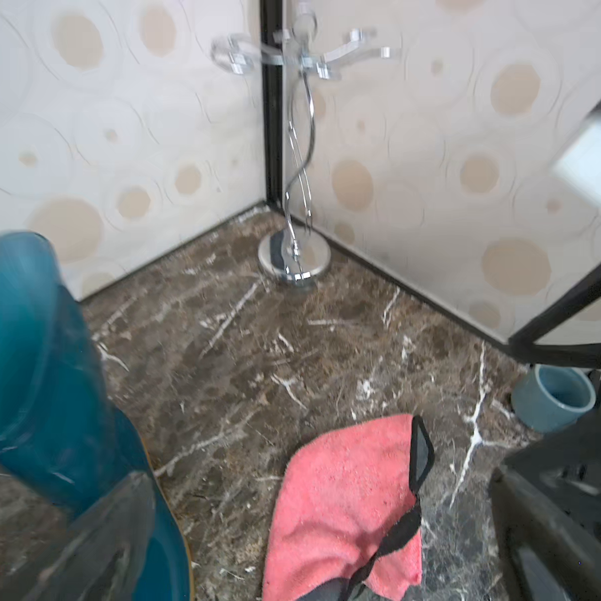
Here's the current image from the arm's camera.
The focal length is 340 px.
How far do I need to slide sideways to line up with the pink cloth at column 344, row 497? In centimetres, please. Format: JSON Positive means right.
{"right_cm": 2.9}
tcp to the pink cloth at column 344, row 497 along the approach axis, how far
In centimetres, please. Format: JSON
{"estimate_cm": 18.1}
